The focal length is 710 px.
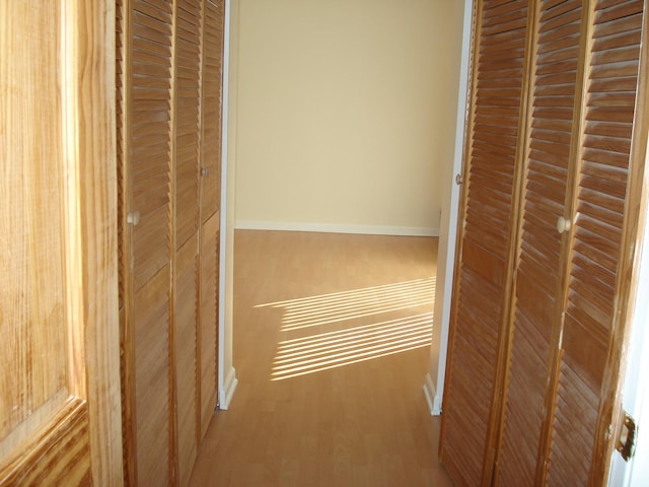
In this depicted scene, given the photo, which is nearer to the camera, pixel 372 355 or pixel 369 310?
pixel 372 355

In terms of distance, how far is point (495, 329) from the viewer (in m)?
2.07

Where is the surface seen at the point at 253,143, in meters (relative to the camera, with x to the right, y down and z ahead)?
(-0.70, -0.98, 6.93)

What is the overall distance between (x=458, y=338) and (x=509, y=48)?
3.24ft

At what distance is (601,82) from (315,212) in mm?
5686

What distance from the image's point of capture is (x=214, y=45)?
2.59 meters

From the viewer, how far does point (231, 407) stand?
3.07 m

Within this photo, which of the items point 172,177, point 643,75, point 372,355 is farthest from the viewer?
point 372,355

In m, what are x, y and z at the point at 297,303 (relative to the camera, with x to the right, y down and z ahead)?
(-0.18, 0.39, 4.61)

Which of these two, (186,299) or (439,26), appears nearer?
(186,299)

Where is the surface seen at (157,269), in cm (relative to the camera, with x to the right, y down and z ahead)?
(-45, 7, 191)

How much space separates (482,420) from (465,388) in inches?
7.5

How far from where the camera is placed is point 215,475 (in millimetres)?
2500

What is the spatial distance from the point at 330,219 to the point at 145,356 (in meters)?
5.28

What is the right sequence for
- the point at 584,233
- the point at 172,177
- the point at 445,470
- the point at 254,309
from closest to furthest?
the point at 584,233
the point at 172,177
the point at 445,470
the point at 254,309

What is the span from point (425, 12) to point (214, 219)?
4647 mm

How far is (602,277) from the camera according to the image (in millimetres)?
1342

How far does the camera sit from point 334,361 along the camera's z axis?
3627mm

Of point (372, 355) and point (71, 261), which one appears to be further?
point (372, 355)

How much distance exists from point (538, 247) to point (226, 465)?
1.45 m

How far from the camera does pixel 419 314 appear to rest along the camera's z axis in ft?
14.8

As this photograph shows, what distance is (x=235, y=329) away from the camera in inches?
161

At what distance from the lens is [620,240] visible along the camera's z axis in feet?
4.17
